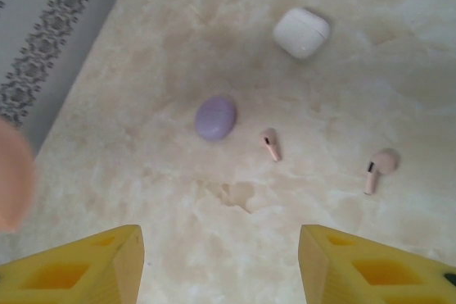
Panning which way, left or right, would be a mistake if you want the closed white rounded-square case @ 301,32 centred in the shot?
left

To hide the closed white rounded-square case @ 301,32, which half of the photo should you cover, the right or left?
right

